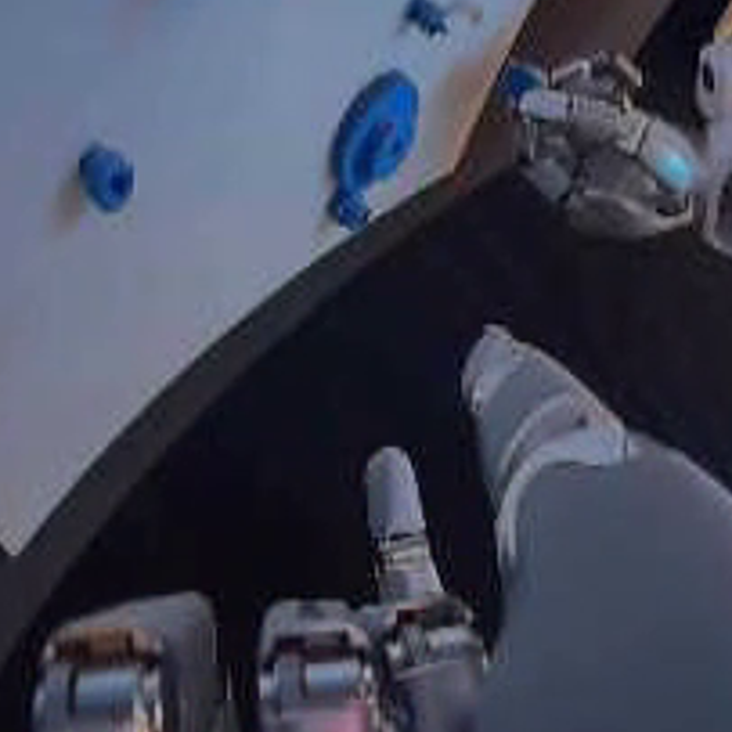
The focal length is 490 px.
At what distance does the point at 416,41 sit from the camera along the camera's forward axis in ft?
0.876

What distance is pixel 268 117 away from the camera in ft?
0.719

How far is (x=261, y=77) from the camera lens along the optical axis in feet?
0.651

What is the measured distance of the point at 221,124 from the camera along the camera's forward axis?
0.198 m

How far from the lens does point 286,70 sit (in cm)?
20.8

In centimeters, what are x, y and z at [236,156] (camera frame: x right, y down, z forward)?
(-5.9, -7.4, 21.9)

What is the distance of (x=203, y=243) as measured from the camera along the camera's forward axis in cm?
23.7

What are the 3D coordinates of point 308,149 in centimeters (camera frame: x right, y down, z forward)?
(-3.3, -9.0, 26.0)

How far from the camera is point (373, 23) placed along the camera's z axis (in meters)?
0.230

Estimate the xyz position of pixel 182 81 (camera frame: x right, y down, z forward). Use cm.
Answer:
(-6.6, -8.0, 16.5)

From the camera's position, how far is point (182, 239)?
0.726 feet

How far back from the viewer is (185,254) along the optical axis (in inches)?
9.02

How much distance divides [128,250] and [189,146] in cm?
3.9
